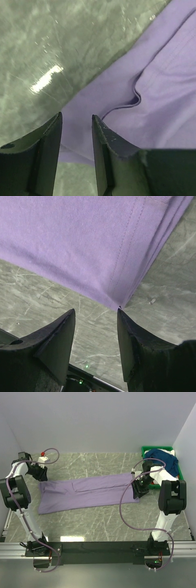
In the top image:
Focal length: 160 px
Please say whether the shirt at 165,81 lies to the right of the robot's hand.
Yes
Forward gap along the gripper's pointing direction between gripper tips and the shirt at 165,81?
5.4 cm
